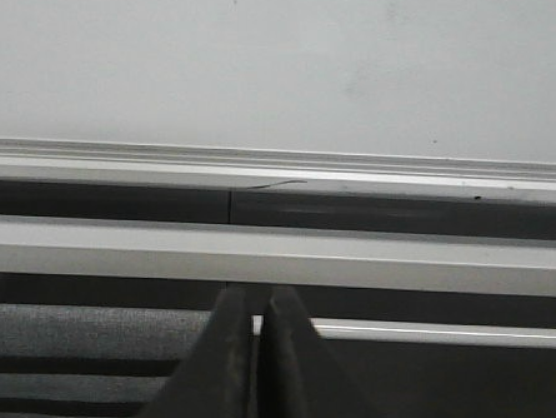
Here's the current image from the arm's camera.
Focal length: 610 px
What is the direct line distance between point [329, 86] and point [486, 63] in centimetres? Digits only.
5.5

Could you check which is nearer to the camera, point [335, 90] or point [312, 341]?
point [312, 341]

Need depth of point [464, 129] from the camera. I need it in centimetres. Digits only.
23.5

